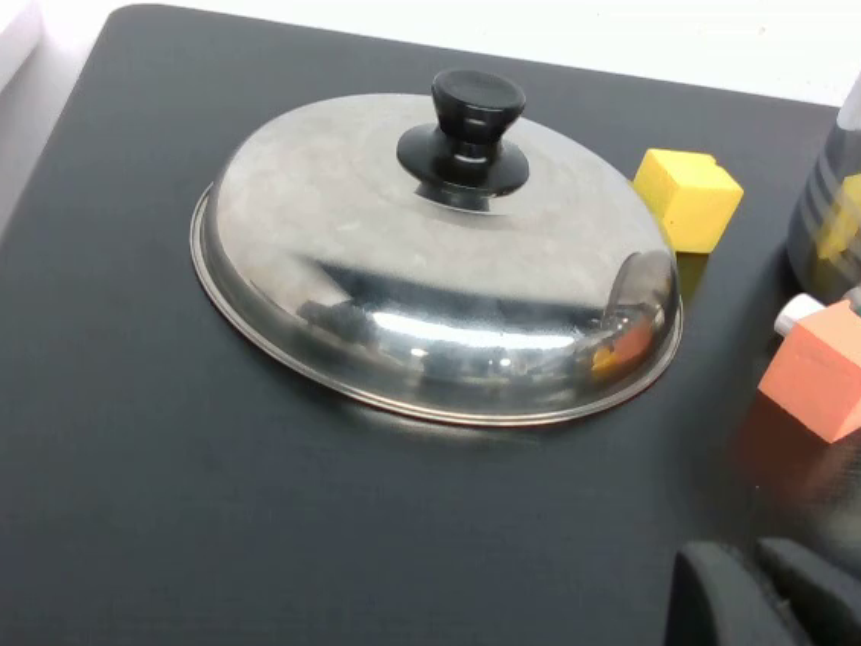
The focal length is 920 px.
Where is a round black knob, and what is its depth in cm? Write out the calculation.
Pixel: (476, 104)
Edge pixels: (435, 107), (523, 107)
Span in the image = 523 − 435 = 88 px
Actual span ≈ 3.5 cm
Distance from the camera = focal length × actual span ÷ span in the image = 920 × 3.5 ÷ 88 = 36.6 cm
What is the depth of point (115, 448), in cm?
31.6
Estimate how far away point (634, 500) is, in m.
0.334
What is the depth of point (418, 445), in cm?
33.9
